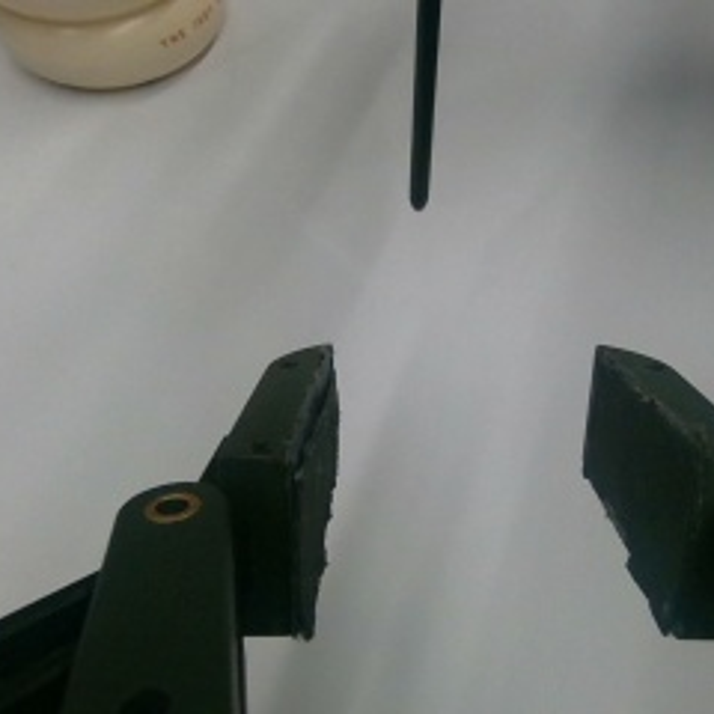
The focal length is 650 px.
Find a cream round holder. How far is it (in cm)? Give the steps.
Pixel: (90, 43)
Edges: (4, 44), (209, 44)
Size in the image = 209 - 4 = 205 px
Actual size ≈ 8.4 cm
Distance = focal length * actual size / size in the image = 650 * 8.4 / 205 = 26.6 cm
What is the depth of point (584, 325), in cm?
23.1
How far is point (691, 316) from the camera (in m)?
0.23
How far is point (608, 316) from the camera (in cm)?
23.3
